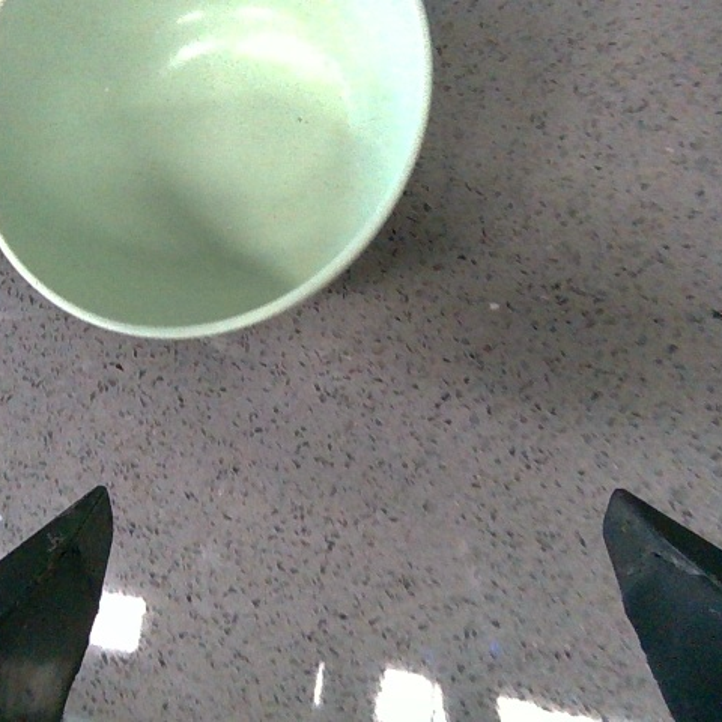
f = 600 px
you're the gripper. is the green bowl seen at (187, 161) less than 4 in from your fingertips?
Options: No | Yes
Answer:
No
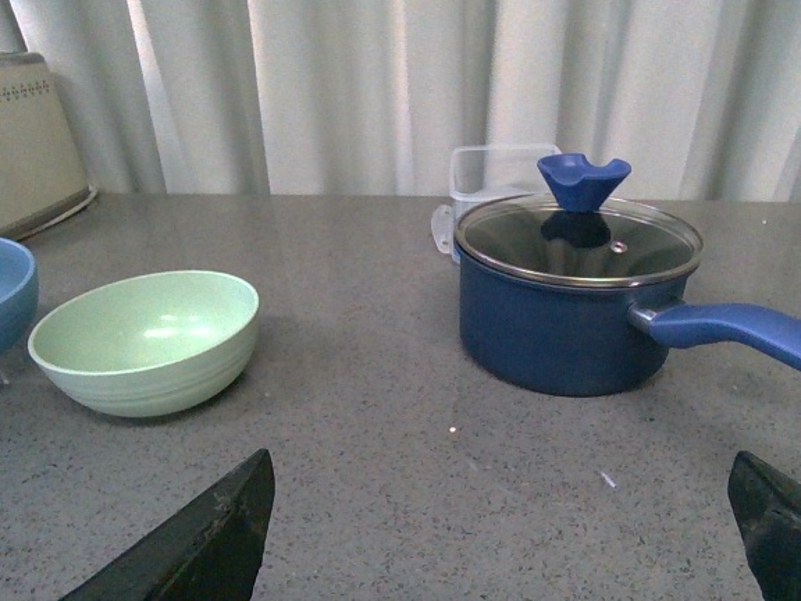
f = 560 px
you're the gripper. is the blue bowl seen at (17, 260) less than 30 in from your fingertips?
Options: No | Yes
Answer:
Yes
